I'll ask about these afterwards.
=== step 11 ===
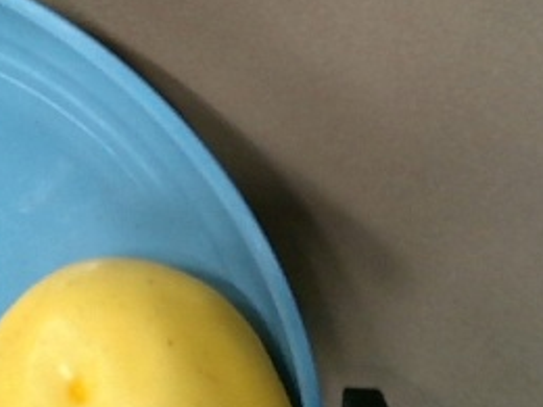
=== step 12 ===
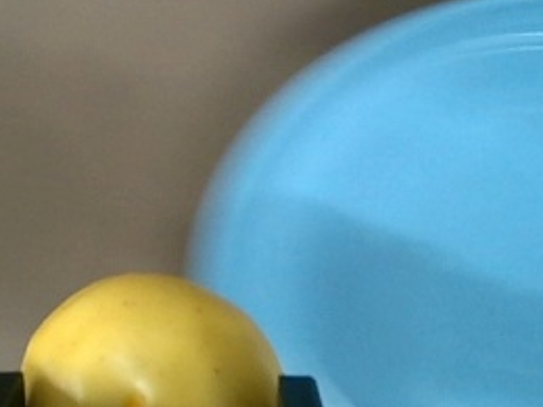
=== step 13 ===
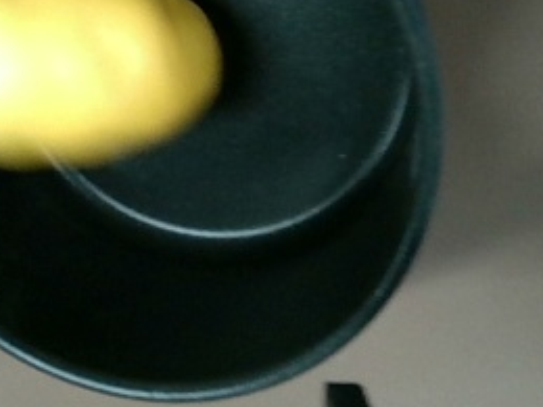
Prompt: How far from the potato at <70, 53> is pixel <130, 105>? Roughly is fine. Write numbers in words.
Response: One inch.

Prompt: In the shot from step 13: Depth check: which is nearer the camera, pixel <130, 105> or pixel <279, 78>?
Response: Pixel <130, 105>.

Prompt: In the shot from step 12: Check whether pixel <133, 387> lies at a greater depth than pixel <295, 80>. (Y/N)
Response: N.

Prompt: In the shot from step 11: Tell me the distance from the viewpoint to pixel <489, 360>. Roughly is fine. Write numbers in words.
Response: Seven inches.

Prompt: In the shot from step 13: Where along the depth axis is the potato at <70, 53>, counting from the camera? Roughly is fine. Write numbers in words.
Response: Nine inches.

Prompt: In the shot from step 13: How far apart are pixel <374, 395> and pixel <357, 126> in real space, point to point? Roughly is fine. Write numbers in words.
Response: Five inches.

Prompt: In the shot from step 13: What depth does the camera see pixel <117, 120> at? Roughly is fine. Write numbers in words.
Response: Nine inches.

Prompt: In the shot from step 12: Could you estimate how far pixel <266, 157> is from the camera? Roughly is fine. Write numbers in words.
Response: Ten inches.

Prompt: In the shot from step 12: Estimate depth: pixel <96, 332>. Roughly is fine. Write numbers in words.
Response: Six inches.

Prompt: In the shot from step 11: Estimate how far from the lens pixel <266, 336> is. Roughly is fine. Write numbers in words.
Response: Six inches.

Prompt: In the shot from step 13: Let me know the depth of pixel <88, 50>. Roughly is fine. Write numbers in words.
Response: Nine inches.

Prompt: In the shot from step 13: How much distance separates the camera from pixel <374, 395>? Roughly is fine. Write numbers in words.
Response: Thirteen inches.

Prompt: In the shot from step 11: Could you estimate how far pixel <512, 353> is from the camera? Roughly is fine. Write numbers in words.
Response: Seven inches.

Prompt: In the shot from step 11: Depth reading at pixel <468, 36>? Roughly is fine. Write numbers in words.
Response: Six inches.

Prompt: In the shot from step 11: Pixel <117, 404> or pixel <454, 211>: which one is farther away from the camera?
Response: Pixel <454, 211>.

